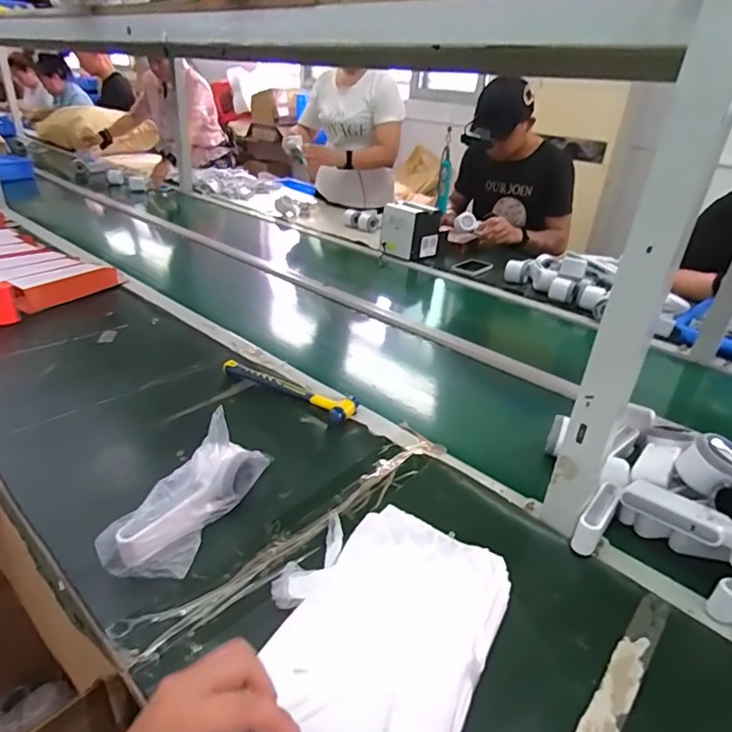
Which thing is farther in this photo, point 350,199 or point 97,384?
point 350,199

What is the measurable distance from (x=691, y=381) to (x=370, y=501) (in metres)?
0.829

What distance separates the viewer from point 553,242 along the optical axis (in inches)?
69.33

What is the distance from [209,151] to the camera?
99.87 inches

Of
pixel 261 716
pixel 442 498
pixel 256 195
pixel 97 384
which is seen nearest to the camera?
pixel 261 716

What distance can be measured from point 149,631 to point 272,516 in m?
0.170

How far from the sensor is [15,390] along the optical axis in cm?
75.9

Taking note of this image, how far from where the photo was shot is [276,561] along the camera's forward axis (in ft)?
1.707

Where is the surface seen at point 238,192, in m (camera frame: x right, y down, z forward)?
(-0.522, -0.708, 2.061)

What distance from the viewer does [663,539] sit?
59.4 centimetres

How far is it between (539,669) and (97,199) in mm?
2170

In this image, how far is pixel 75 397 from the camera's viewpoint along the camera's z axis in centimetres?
75.9

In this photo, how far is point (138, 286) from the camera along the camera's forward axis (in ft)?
3.868

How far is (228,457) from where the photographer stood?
564mm

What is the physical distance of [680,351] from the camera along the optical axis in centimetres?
106.4

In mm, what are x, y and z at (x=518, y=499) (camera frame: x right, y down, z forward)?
(189, 165, 625)

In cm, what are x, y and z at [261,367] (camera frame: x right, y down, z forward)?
(-17.9, 0.2, 86.2)

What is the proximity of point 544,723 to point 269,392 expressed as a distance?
21.61 inches

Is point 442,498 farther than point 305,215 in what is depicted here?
No

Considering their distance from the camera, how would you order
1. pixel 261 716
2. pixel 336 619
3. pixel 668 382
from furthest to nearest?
pixel 668 382, pixel 336 619, pixel 261 716

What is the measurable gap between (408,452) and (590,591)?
26.9cm

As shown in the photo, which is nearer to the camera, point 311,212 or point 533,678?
point 533,678

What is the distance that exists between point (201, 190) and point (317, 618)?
1997 millimetres
